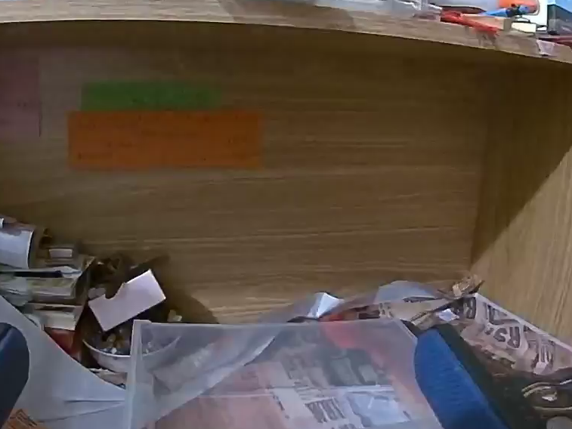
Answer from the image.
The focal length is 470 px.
(1) A hand reaching in from which edge of the photo is less likely to knock the orange note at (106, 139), right or left?
Solution: right
(2) Would taping a card over the left half of the image leave the orange note mostly uncovered?
Solution: no
